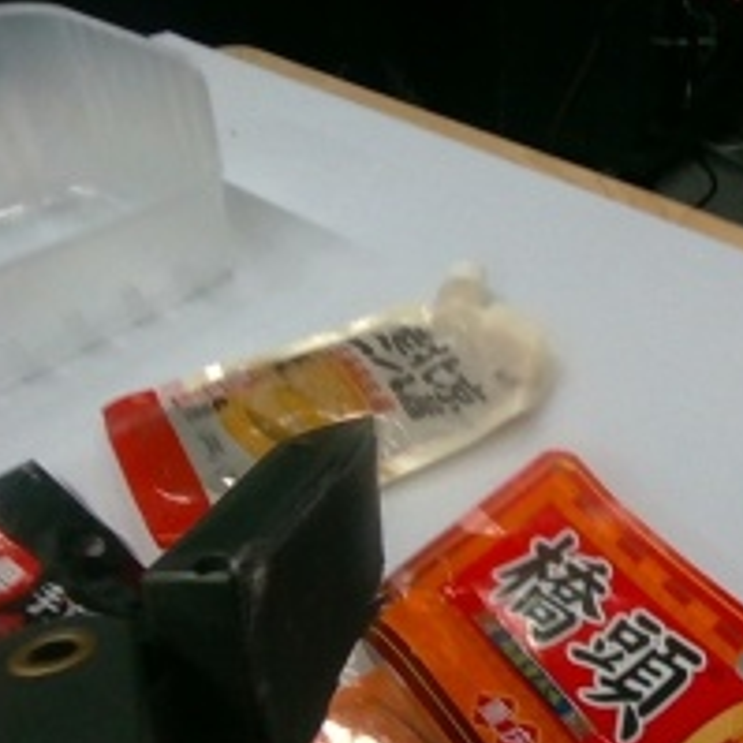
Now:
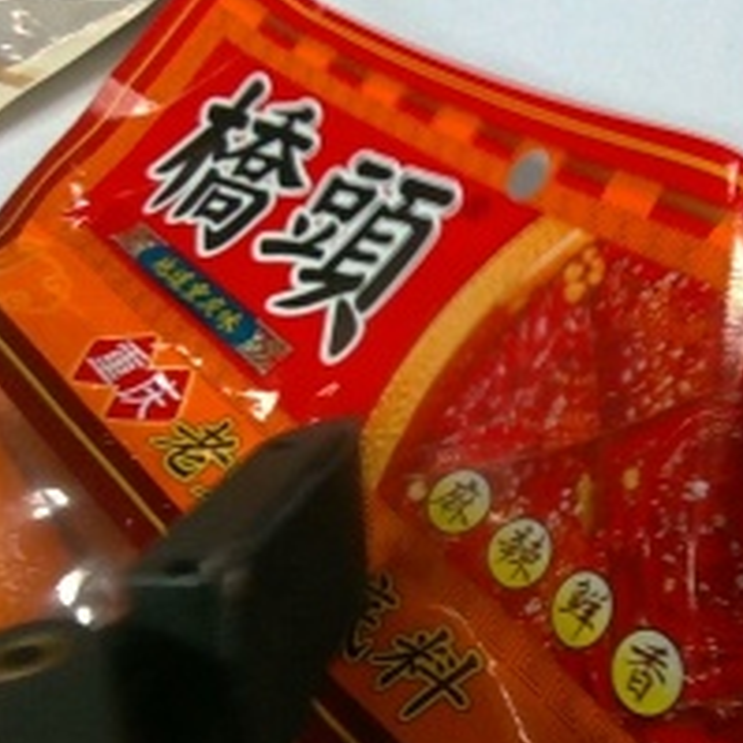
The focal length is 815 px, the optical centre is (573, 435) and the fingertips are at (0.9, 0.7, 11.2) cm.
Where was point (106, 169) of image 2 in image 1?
[464, 564]
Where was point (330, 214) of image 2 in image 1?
[619, 644]
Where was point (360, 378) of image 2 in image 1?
out of view
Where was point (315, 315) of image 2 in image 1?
[611, 710]
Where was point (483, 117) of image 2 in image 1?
[722, 617]
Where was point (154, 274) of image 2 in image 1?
[502, 651]
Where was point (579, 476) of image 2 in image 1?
out of view
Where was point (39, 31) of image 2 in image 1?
[405, 440]
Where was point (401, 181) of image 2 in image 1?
[666, 637]
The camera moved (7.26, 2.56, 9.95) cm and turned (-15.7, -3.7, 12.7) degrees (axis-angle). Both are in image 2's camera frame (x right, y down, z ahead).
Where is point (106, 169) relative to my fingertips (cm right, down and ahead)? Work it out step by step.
Same point in image 1: (464, 564)
Lens distortion: small
With the camera's turn undone = (464, 564) rotated by (15.7, 3.7, -12.7) degrees = (524, 356)
Disparity in x = 524 - 106 = 418 px
Pixels from centre = 524 - 573 = -49 px
Depth = (focal length * move right - pixels from centre * move ahead) / disparity = (815 * 7.26 - (-49) * 9.95) / 418 = (5916.9 - (-487.55)) / 418 = 6404.45 / 418 = 15.3 cm
Right of the camera = (x - centre x) * depth / focal length = (106 - 573) * 15.3 / 815 = -8.8 cm
Down from the camera = (y - centre y) * depth / focal length = (169 - 435) * 15.3 / 815 = -5.0 cm
From the fingertips = (right, down, depth) - fingertips = (-8.8, -5.0, 15.3) - (0.9, 0.7, 11.2) = (-9.7, -5.7, 4.1) cm
Would the fingertips close on that exact spot? no
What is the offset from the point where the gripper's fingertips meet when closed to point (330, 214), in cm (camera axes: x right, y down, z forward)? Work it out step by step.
Same point in image 1: (619, 644)
Lens distortion: small
With the camera's turn undone = (619, 644) rotated by (15.7, 3.7, -12.7) degrees = (689, 398)
Disparity in x = 689 - 330 = 359 px
Pixels from centre = 689 - 573 = 116 px
Depth = (focal length * move right - pixels from centre * move ahead) / disparity = (815 * 7.26 - 116 * 9.95) / 359 = (5916.9 - 1154.2) / 359 = 4762.7 / 359 = 13.3 cm
Right of the camera = (x - centre x) * depth / focal length = (330 - 573) * 13.3 / 815 = -4.0 cm
Down from the camera = (y - centre y) * depth / focal length = (214 - 435) * 13.3 / 815 = -3.6 cm
From the fingertips = (right, down, depth) - fingertips = (-4.0, -3.6, 13.3) - (0.9, 0.7, 11.2) = (-4.9, -4.3, 2.1) cm
Would the fingertips close on that exact spot? no
